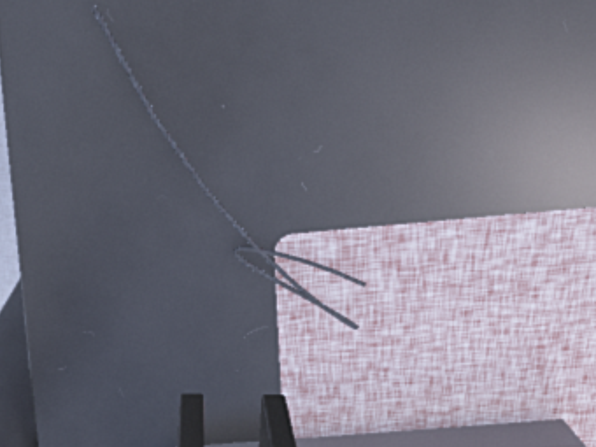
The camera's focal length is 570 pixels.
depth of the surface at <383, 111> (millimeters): 375
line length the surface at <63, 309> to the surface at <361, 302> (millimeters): 213
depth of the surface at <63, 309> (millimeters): 389
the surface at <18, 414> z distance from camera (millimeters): 448
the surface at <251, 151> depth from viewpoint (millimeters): 369
